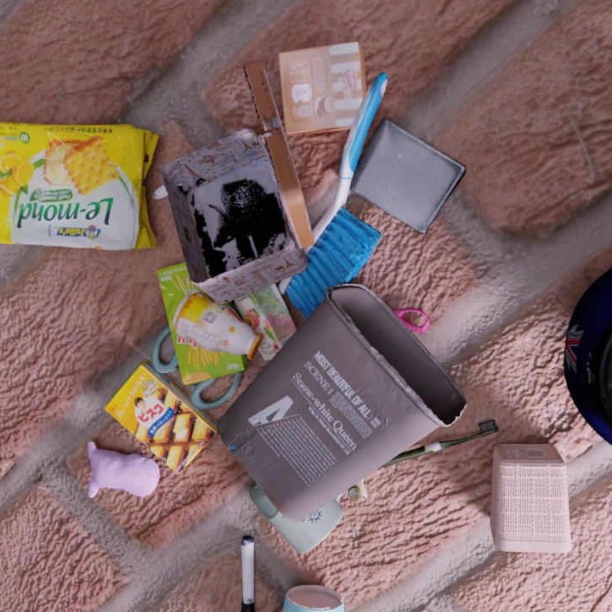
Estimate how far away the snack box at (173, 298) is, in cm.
101.9
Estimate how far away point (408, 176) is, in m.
0.947
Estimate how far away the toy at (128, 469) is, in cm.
109.3
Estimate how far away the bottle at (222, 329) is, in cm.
96.7
